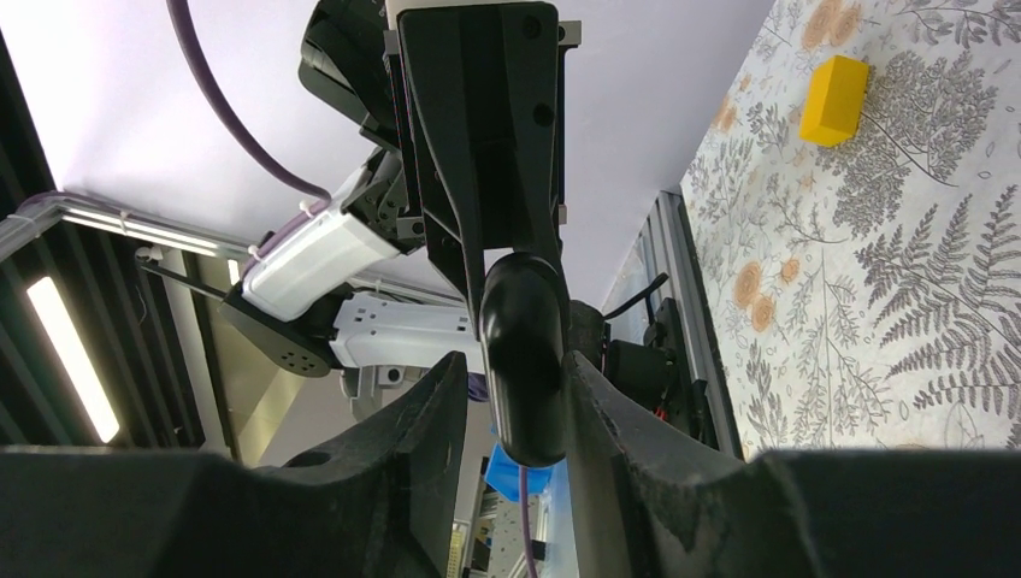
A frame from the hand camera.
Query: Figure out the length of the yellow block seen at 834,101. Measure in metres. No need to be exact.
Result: Roughly 0.06 metres
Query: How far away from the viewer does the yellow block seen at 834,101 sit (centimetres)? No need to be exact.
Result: Roughly 34 centimetres
